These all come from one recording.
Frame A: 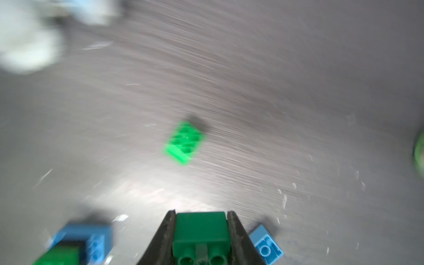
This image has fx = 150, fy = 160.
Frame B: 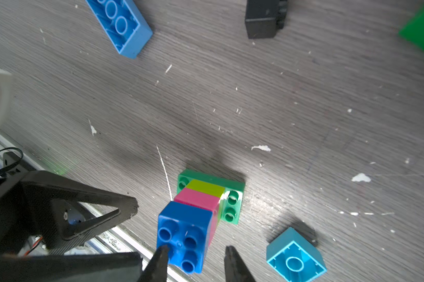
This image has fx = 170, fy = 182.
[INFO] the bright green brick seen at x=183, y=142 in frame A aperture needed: 3 cm
